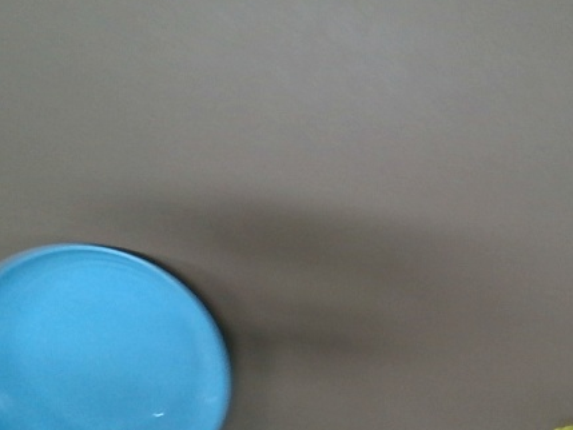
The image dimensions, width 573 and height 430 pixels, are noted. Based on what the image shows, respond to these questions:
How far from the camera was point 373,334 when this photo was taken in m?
0.390

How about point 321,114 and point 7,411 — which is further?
point 7,411

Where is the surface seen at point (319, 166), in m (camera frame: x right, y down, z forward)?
(0.024, -0.034, 0.370)

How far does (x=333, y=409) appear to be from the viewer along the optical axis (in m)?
0.403

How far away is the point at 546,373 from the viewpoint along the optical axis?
0.389m

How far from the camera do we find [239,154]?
37.2 cm

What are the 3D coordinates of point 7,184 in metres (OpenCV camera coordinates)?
(-0.198, -0.021, 0.384)

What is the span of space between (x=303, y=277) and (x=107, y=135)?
17.1 cm

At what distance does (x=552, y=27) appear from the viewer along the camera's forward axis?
13.61 inches

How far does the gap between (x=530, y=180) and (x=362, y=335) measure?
16.9 cm

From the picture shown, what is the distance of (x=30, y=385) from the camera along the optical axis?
40.4 cm

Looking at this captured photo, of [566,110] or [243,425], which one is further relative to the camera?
[243,425]

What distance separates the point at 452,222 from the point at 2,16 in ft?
1.105

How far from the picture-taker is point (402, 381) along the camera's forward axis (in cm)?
39.6

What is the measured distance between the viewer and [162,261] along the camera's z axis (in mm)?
388

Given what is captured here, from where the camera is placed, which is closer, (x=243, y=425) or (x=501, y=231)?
(x=501, y=231)

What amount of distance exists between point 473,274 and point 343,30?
0.649 feet

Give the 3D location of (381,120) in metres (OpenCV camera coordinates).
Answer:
(0.066, -0.065, 0.362)

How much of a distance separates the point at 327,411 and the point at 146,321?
15.9 centimetres

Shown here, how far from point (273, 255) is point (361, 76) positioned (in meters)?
0.141

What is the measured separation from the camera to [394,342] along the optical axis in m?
0.390
